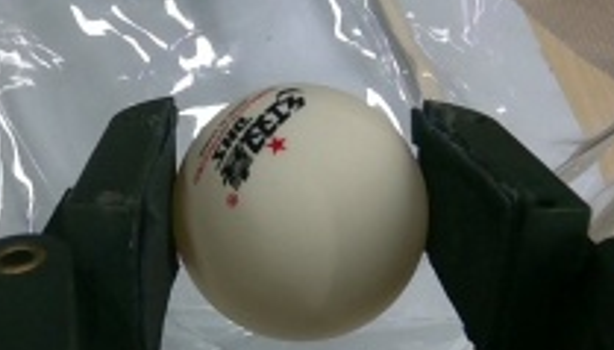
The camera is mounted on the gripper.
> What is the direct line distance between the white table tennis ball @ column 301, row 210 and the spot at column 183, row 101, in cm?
22
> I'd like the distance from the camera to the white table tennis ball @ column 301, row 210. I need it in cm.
9
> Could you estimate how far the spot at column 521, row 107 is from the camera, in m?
0.38
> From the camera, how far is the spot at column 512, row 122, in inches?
15
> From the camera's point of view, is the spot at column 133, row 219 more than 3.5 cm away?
yep
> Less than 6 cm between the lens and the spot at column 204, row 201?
nope
